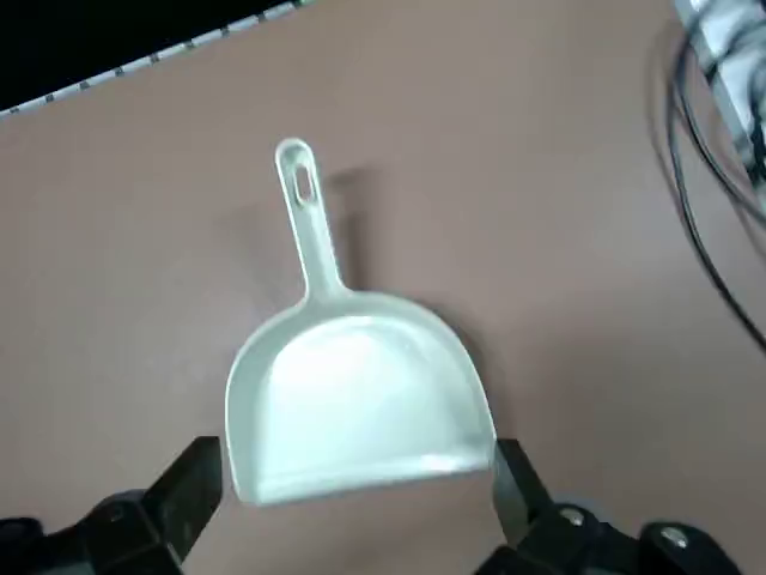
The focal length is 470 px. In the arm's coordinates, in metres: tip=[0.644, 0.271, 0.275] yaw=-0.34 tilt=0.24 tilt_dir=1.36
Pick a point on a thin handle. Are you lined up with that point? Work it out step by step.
Thin handle: at (293, 156)
Going straight down, the gripper lands at: (390, 381)
Offset right in the image ~ -0.073 m
Offset up in the image ~ 0.179 m
Image right, in the arm's axes = (cos(yaw), sin(yaw)) = (cos(-0.34), sin(-0.34)) = (0.943, -0.333)
Image up, in the arm's axes = (-sin(yaw), cos(yaw)) = (0.333, 0.943)
Move = offset right * image right + offset up * image up = -0.073 * (0.943, -0.333) + 0.179 * (0.333, 0.943) = (-0.009, 0.193) m
Target = tip + move = (0.644, 0.271) + (-0.009, 0.193) = (0.635, 0.464) m
Distance to move = sqrt((-0.009)**2 + 0.193**2) = 0.193 m
Lined up (within 0.02 m)? 0.193 >= 0.02, so no
